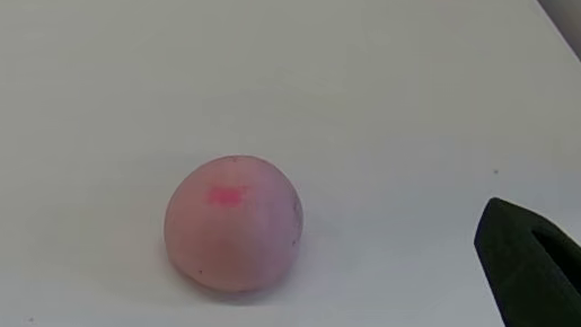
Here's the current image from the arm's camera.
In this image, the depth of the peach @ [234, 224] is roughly 285 millimeters.
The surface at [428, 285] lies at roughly 324 millimeters from the camera.
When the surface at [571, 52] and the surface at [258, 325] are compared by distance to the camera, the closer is the surface at [258, 325].
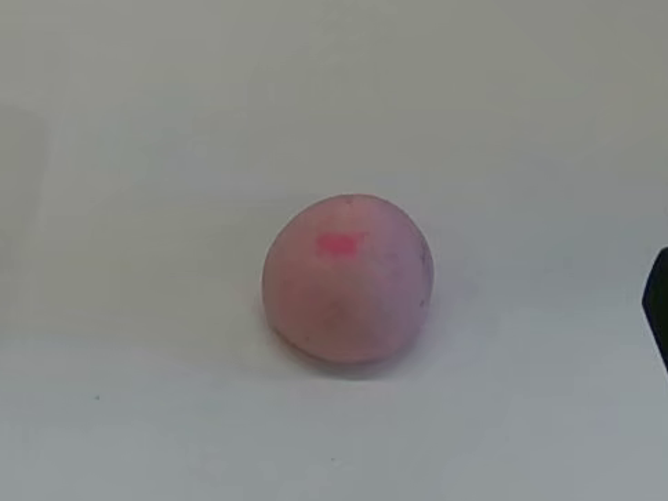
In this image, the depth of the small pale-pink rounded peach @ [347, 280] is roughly 284 millimeters.
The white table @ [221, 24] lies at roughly 461 millimeters from the camera.
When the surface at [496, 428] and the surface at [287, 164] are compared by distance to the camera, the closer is the surface at [496, 428].
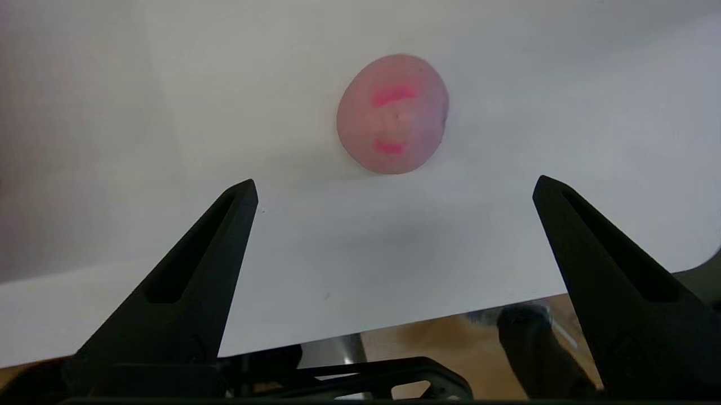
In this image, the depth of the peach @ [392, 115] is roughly 192 millimeters.
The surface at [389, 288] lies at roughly 263 millimeters from the camera.
